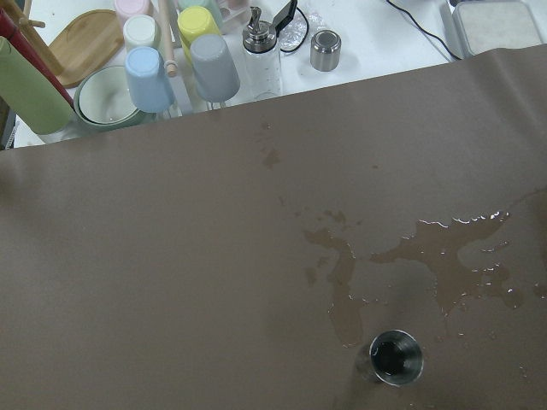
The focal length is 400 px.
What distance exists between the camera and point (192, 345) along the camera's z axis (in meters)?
0.461

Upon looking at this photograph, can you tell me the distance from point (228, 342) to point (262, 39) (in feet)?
1.406

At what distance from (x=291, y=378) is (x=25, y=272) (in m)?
0.359

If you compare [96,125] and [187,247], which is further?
[96,125]

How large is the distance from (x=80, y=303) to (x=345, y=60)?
642 mm

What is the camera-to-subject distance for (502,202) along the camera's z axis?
0.531 metres

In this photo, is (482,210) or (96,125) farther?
(96,125)

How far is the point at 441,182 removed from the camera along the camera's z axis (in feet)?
1.795

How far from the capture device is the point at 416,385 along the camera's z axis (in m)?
0.436

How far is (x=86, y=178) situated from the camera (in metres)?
0.566

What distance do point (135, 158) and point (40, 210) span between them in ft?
0.476

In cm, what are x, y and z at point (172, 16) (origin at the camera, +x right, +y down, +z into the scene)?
(-17.1, -32.1, 66.7)

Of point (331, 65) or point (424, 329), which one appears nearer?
point (424, 329)

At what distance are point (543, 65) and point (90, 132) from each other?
2.464 ft

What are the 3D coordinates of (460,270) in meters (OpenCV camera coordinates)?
(0.230, 0.078, 0.492)

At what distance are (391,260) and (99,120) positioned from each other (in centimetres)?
54.2

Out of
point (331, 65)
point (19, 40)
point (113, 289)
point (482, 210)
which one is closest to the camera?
point (113, 289)

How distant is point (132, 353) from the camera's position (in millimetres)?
459

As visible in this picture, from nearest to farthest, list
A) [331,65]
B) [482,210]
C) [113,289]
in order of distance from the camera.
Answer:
1. [113,289]
2. [482,210]
3. [331,65]

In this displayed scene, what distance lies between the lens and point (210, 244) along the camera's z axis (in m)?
0.516

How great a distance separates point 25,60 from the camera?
0.577 metres

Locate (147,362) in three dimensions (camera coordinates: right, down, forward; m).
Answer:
(-0.145, 0.178, 0.455)

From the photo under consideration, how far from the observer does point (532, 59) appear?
0.643m
